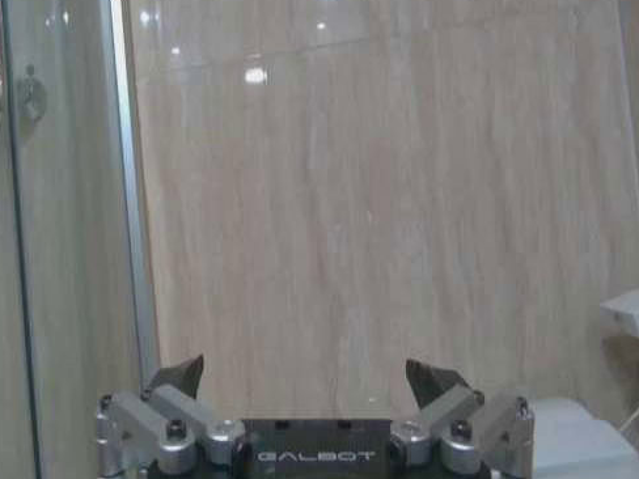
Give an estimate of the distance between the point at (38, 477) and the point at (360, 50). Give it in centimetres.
80.3 cm
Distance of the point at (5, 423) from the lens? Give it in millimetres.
405 mm
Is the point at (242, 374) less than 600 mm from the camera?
no
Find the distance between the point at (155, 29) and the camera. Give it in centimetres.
89.2 cm
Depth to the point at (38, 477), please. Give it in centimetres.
43.5 cm
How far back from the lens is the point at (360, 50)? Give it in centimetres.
92.5 cm
